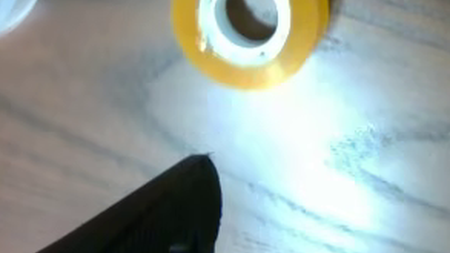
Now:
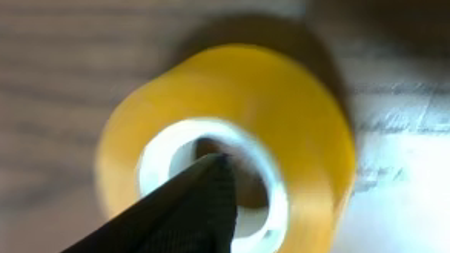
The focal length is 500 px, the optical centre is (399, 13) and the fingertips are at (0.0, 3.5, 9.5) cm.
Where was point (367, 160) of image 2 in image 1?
[332, 31]
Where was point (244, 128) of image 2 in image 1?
out of view
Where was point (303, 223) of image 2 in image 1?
[289, 53]
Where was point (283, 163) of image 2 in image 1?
[293, 11]
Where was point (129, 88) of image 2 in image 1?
out of view
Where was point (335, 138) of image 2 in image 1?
[322, 10]
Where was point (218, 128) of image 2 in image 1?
out of view
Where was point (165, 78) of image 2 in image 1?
out of view
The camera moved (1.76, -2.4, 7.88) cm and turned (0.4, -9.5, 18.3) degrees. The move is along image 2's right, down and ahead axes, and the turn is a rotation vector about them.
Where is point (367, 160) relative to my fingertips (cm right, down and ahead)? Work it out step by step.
In image 1: (332, 31)
Lens distortion: small
Without the rotation = (332, 31) rotated by (-0.4, 9.5, -18.3) degrees = (423, 41)
Parallax in y = 41 − 160 = -119 px
Pixels from centre = 41 − 13 = 28 px
Depth = (focal length × move down − pixels from centre × move ahead) / parallax = (500 × (-2.4) − 28 × 7.88) / (-119) = (-1200 − 220.64) / (-119) = -1420.64 / (-119) = 11.9 cm
Right of the camera = (x − centre x) × depth / focal length = (367 − 399) × 11.9 / 500 = -0.8 cm
Down from the camera = (y − centre y) × depth / focal length = (160 − 13) × 11.9 / 500 = 3.5 cm
From the fingertips = (right, down, depth) − fingertips = (-0.8, 3.5, 11.9) − (0.0, 3.5, 9.5) = (-0.8, 0.0, 2.4) cm
Is that point where the fingertips would close? no
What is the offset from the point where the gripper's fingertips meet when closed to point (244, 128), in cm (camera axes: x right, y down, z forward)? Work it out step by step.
In image 1: out of view, so can't triangulate
Depth by eye ≈ 10.0 cm
Right of the camera = (x − centre x) × depth / focal length = (244 − 399) × 10.0 / 500 = -3.1 cm
Down from the camera = (y − centre y) × depth / focal length = (128 − 13) × 10.0 / 500 = 2.3 cm
From the fingertips = (right, down, depth) − fingertips = (-3.1, 2.3, 10.0) − (0.0, 3.5, 9.5) = (-3.1, -1.2, 0.5) cm
Is that point where the fingertips would close? maybe
